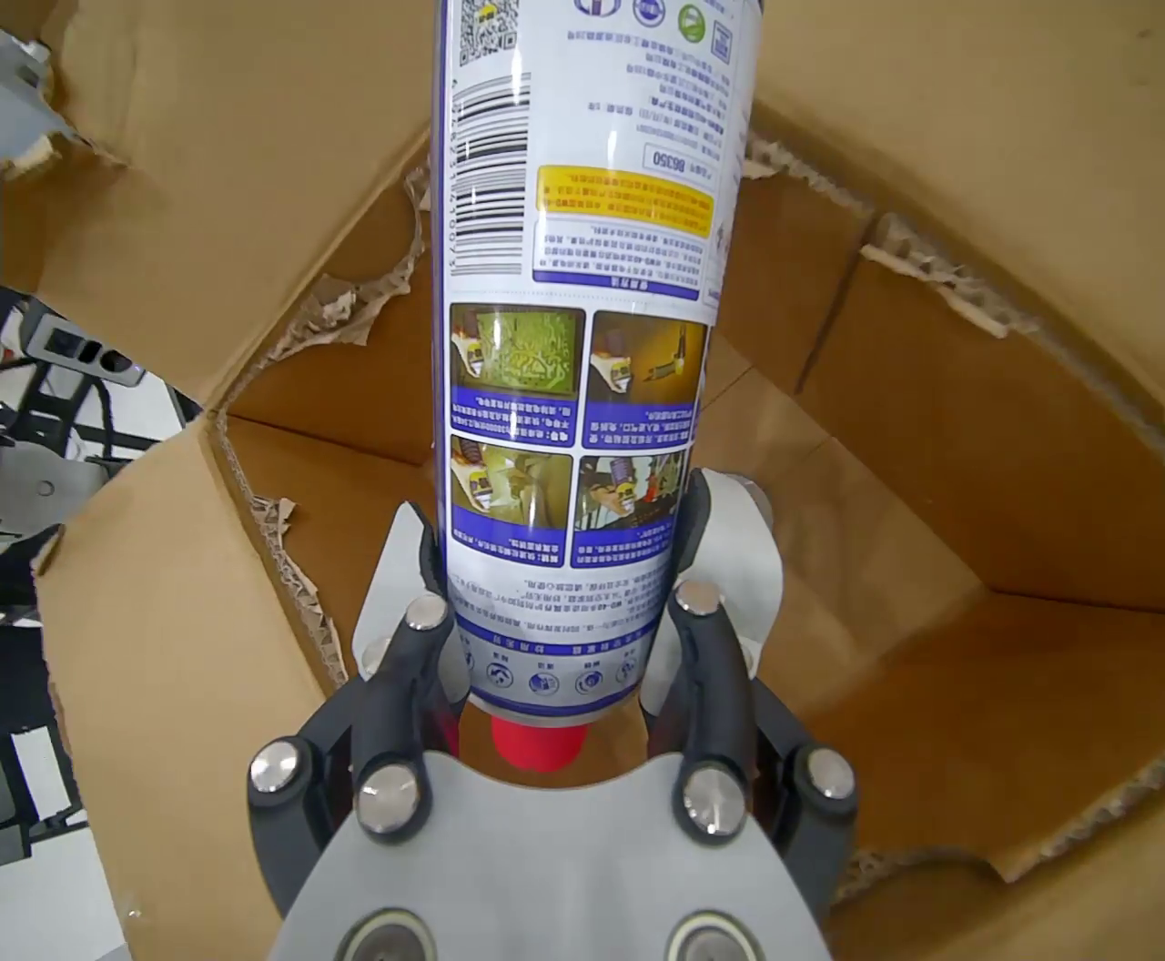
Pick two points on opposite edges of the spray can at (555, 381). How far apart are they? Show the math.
Actual span ≈ 5.5 cm
Edges: (433, 377), (703, 387)
Span in pixels = √((703 - 433)² + (387 - 377)²) = 270 px
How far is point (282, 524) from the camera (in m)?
0.19
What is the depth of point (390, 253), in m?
0.18
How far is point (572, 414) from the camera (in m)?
0.08
